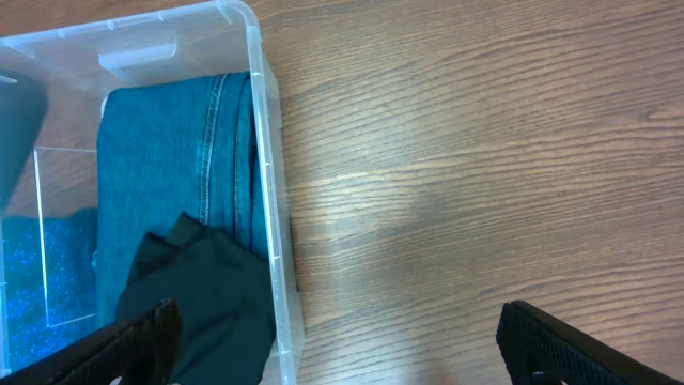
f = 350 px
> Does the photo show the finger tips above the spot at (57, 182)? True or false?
False.
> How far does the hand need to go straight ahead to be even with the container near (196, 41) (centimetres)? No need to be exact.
30 cm.
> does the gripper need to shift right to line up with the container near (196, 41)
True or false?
False.
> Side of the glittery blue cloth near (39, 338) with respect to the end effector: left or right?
Left.
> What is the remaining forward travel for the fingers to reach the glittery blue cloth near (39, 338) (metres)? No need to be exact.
0.18 m.
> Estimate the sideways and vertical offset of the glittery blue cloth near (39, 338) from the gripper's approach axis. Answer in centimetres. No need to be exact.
Left by 30 cm and down by 21 cm.
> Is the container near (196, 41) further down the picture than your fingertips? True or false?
False.
